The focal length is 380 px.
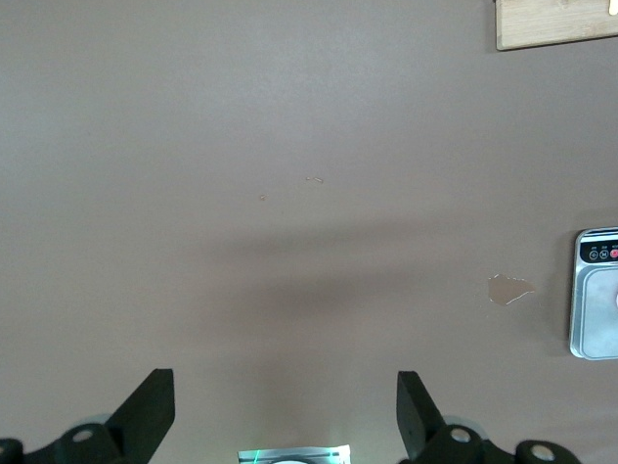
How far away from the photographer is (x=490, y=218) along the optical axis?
0.550 m

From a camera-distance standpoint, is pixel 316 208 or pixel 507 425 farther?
pixel 507 425

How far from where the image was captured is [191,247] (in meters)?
0.573

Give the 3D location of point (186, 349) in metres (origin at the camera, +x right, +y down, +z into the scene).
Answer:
(-0.199, 0.192, 0.613)

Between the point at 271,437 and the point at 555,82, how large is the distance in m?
0.696

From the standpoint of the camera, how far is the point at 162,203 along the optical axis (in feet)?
1.833

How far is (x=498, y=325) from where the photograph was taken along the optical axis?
0.587m

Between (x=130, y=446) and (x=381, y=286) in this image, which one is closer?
(x=130, y=446)

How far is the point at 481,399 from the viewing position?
0.617 meters

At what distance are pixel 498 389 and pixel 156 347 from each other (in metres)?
0.562

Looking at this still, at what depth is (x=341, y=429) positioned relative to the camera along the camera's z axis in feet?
2.093

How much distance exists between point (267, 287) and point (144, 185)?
23.6 cm

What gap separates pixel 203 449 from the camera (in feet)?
2.155

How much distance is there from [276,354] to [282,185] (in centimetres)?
27.3

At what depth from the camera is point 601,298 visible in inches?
21.09

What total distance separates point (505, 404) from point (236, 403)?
448mm

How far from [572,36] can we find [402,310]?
43.4 cm

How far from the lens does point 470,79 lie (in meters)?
0.508

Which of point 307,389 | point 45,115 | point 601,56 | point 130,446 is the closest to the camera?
point 130,446

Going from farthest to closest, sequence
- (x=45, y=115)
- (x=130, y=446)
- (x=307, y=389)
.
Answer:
1. (x=307, y=389)
2. (x=45, y=115)
3. (x=130, y=446)

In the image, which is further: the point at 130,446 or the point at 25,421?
the point at 25,421

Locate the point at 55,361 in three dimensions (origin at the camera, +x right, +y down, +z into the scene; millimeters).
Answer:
(-423, 216, 625)

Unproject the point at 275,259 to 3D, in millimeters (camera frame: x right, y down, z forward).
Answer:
(-51, 42, 574)
